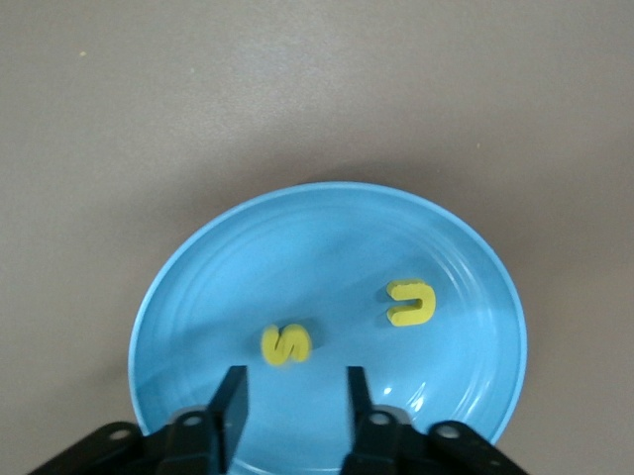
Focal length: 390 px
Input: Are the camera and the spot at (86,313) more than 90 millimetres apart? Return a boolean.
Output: True
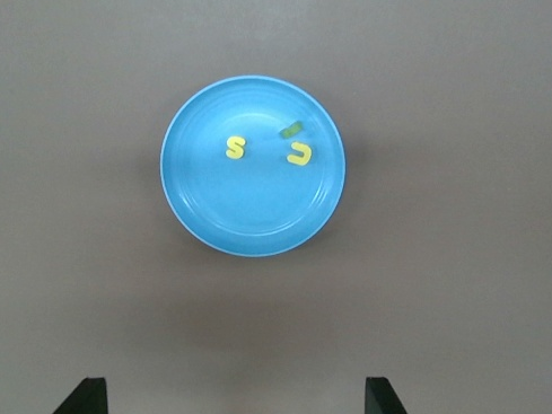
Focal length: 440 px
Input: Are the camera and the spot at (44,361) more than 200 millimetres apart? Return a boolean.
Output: True
